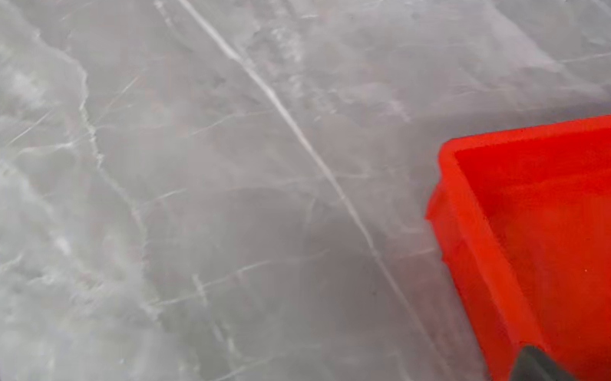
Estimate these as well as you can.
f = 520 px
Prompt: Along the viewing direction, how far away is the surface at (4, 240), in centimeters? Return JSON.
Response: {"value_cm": 27.0}

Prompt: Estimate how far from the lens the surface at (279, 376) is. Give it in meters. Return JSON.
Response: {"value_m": 0.268}

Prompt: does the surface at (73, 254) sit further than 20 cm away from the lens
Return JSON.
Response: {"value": true}

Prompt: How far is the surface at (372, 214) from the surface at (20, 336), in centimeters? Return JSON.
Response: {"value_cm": 19.6}

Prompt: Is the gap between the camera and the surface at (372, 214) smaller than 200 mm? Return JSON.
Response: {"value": false}

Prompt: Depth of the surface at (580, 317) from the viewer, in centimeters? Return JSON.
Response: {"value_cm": 30.2}

